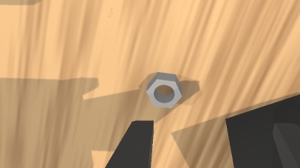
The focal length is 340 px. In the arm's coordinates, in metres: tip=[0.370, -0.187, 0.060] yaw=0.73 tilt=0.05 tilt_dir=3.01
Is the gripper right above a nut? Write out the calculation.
Nut: at (162, 98)
Spot straight below the gripper: (206, 65)
Offset right in the image ≈ -0.018 m
Offset up in the image ≈ -0.014 m
Image right, in the arm's axes = (cos(yaw), sin(yaw)) = (cos(0.73), sin(0.73)) = (0.745, 0.667)
Image up, in the arm's axes = (-sin(yaw), cos(yaw)) = (-0.667, 0.745)
Move = offset right × image right + offset up × image up = -0.018 × (0.745, 0.667) + (-0.014) × (-0.667, 0.745) = (-0.004, -0.022) m
New position = tip + move = (0.370, -0.187) + (-0.004, -0.022) = (0.366, -0.209) m
Length of the move = √((-0.004)² + (-0.022)²) = 0.022 m
Lined up (within 0.02 m)? 0.022 ≥ 0.02, so no
